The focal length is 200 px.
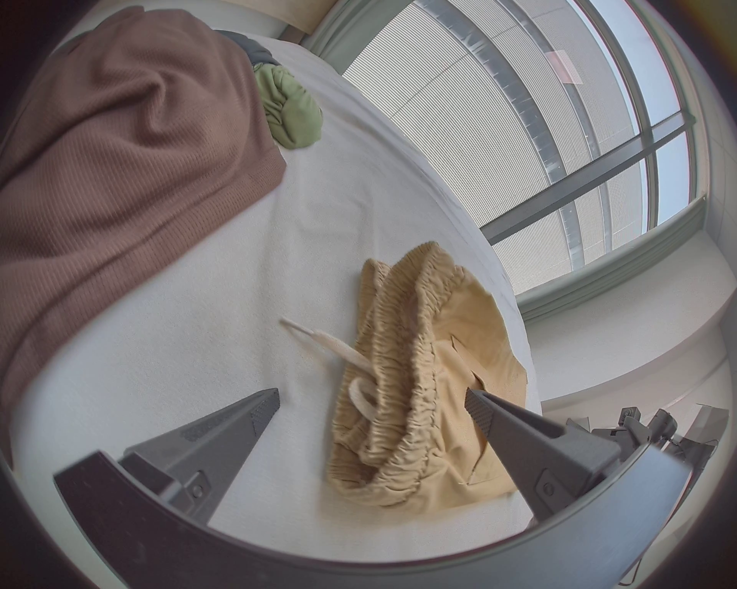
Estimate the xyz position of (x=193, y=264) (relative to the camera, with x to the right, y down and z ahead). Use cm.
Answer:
(-8.9, -1.6, 8.2)

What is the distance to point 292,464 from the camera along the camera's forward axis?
0.245ft

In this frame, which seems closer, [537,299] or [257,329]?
[257,329]

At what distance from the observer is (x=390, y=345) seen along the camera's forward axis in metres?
0.10

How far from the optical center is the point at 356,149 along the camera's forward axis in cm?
27.0

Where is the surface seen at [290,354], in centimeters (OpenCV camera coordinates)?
(-4.2, 3.2, 10.2)

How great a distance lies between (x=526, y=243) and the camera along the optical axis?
1.20 metres

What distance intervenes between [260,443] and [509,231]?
157.5 centimetres

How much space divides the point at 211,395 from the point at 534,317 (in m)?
2.19

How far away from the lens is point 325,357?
115 mm

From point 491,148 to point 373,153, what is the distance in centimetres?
109.3

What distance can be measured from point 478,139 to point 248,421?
1401 millimetres

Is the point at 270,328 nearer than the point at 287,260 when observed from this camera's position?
Yes

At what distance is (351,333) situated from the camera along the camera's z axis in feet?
0.45

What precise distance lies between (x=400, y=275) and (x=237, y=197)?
114mm

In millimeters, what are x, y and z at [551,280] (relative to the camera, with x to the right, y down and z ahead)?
(1598, -123, 1342)

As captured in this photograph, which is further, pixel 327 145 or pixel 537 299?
pixel 537 299

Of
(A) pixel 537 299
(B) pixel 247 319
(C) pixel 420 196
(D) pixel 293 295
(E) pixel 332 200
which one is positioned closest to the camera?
(B) pixel 247 319

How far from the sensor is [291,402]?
3.55 inches

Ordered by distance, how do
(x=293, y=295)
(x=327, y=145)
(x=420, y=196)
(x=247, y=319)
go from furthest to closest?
(x=420, y=196)
(x=327, y=145)
(x=293, y=295)
(x=247, y=319)

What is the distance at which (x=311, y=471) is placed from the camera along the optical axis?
78 millimetres

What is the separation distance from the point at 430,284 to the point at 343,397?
81 millimetres

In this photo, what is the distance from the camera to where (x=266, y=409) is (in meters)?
0.07
